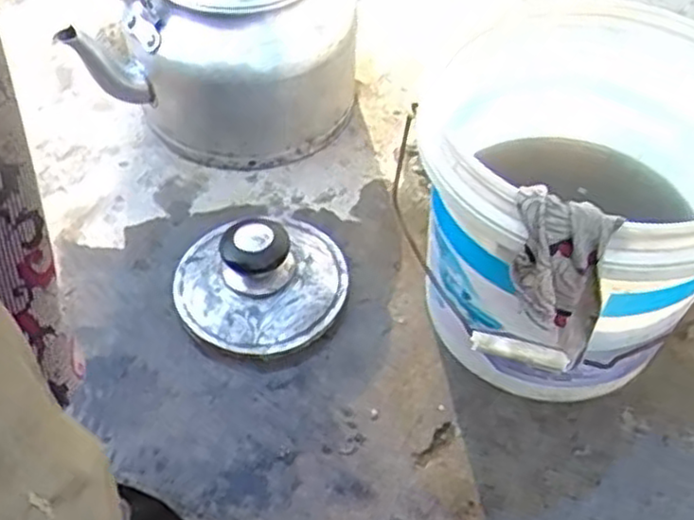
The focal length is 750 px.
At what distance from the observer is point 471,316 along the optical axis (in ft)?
1.655

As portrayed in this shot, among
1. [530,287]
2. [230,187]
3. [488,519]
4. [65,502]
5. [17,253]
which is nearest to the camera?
[65,502]

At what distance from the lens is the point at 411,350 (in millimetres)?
574

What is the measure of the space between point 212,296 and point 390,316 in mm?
140

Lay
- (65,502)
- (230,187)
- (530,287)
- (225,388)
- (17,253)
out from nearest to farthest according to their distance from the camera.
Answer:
(65,502), (17,253), (530,287), (225,388), (230,187)

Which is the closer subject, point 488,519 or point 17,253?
point 17,253

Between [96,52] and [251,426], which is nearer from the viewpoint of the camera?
[251,426]

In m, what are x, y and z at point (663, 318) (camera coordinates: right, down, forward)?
(0.194, 0.036, 0.460)

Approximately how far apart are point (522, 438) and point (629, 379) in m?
0.086

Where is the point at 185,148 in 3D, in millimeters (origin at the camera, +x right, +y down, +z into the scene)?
(-149, -103, 692)

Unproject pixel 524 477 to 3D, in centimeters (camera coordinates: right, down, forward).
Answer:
(12.0, 14.8, 50.8)

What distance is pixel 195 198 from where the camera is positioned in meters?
0.669

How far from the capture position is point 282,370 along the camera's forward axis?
56.3 centimetres

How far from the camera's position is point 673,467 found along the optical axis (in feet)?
1.687

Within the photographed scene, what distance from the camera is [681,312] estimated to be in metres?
0.456

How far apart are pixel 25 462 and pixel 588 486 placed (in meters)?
0.382

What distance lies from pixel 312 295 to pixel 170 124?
221 millimetres

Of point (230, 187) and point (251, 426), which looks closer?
point (251, 426)

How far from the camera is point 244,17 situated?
0.626 m

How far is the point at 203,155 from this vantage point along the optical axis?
687 mm

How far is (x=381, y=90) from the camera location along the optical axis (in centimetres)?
76.2

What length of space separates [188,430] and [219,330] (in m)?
0.077

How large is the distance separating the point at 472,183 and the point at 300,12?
0.941ft
